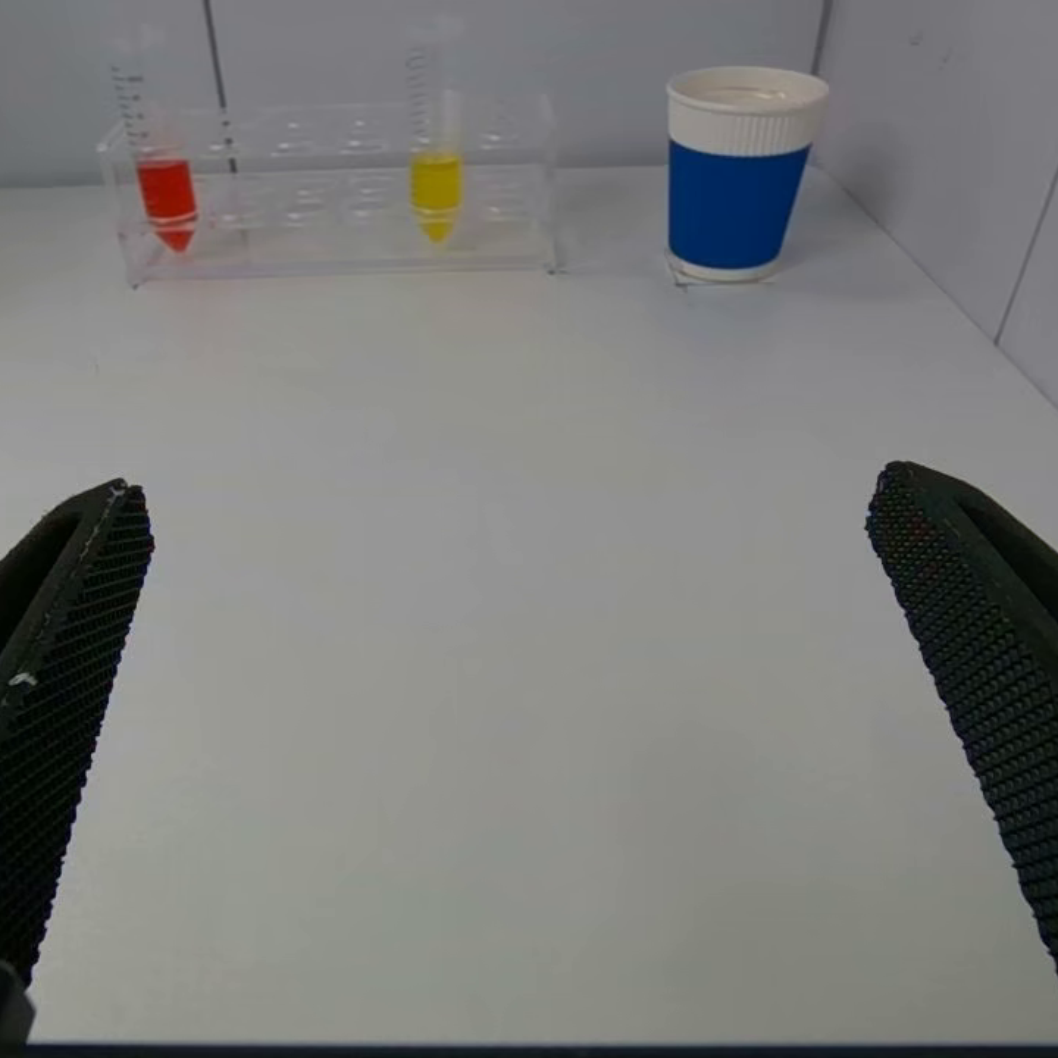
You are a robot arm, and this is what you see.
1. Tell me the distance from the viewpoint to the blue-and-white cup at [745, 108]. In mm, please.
Around 443 mm
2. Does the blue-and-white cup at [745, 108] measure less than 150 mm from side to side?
Yes
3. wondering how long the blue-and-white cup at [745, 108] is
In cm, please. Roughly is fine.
Around 11 cm
